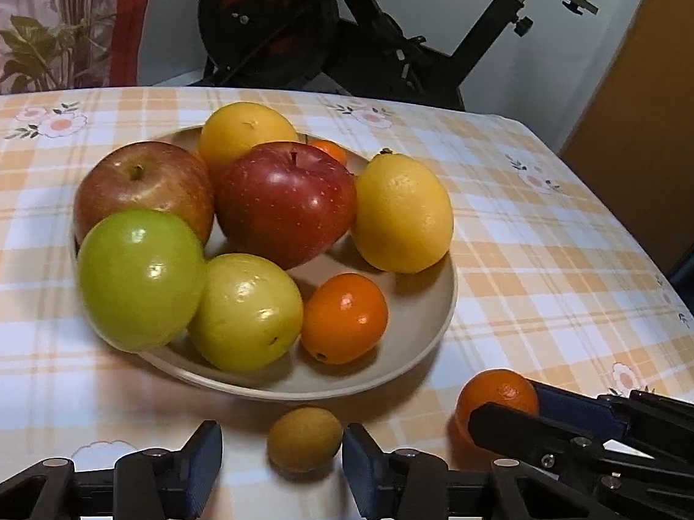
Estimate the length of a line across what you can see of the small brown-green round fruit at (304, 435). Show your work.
Physical size ~ 2.4 cm
Edges: (304, 407), (304, 472)
Size in the image = 472 - 407 = 65 px
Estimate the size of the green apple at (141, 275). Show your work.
Physical size ~ 4.7 cm
Edges: (126, 210), (158, 346)
Size in the image = sqrt((158 - 126)**2 + (346 - 210)**2) = 140 px
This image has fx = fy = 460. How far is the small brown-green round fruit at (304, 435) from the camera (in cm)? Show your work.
Distance = focal length * physical size / size in the image = 460 * 2.4 / 65 = 17.0 cm
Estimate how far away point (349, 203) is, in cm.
20.9
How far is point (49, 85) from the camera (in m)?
0.670
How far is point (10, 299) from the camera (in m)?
0.198
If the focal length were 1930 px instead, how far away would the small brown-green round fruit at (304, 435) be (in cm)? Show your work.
Distance = focal length * physical size / size in the image = 1930 * 2.4 / 65 = 71.3 cm
